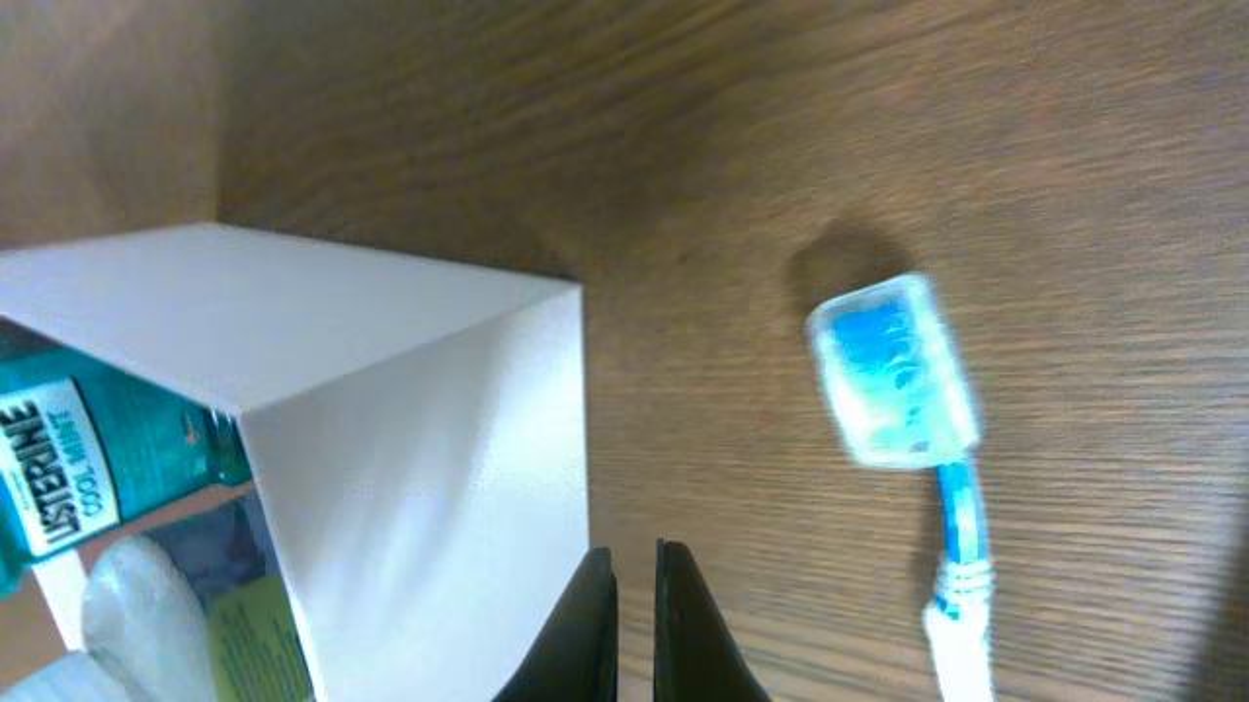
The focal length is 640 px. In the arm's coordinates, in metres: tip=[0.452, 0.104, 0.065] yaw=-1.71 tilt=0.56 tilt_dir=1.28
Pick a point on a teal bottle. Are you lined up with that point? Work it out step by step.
Teal bottle: pixel (114, 447)
Going straight down, the gripper lands at: (779, 407)
Gap right in the picture ≈ -0.197 m
Gap up in the picture ≈ -0.037 m
Picture right, in the arm's axes = (cos(yaw), sin(yaw)) = (cos(-1.71), sin(-1.71)) = (-0.139, -0.990)
Picture up, in the arm's axes = (-sin(yaw), cos(yaw)) = (0.990, -0.139)
Move = gap right × picture right + gap up × picture up = -0.197 × (-0.139, -0.990) + (-0.037) × (0.990, -0.139) = (-0.009, 0.200) m
Target = tip + move = (0.452, 0.104) + (-0.009, 0.200) = (0.443, 0.304) m
Distance to move = √((-0.009)² + 0.200²) = 0.200 m
Lined up (within 0.02 m)? 0.200 ≥ 0.02, so no
